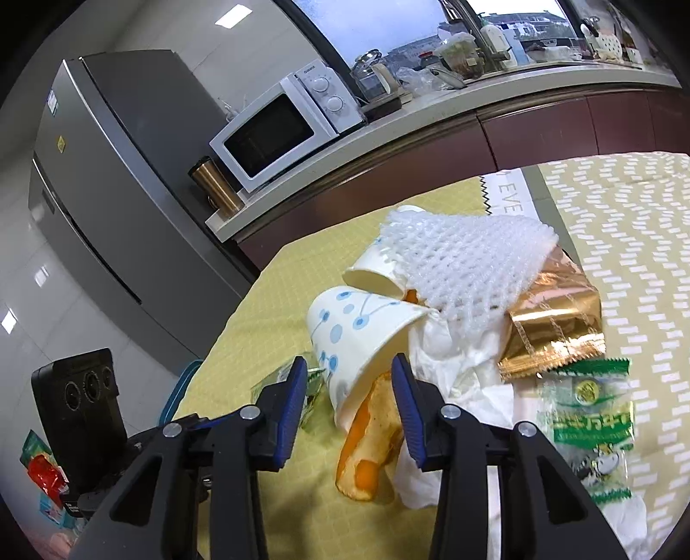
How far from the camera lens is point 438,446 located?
0.065 metres

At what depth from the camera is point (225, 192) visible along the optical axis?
2.175ft

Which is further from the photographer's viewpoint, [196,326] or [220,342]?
[196,326]

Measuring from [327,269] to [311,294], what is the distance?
40 mm

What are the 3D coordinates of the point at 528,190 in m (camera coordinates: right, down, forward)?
(0.188, -0.111, 0.208)

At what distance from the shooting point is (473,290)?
12.1cm

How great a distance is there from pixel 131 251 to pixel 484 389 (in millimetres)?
961

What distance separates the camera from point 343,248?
33.7cm

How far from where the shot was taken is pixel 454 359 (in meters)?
0.120

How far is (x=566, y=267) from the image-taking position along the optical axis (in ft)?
0.395

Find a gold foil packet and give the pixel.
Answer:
(556, 319)

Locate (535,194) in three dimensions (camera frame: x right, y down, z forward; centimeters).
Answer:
(19.0, -10.4, 20.2)

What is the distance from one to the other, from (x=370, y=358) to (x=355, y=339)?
1.5cm

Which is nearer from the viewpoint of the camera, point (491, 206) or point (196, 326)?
point (491, 206)

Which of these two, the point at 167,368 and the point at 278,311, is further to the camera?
the point at 167,368

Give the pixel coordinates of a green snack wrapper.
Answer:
(591, 404)

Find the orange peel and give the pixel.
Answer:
(367, 439)

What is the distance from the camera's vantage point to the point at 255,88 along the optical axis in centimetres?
81.6

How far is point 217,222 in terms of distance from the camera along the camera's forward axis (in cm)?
69.3

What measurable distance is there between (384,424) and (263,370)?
159 millimetres
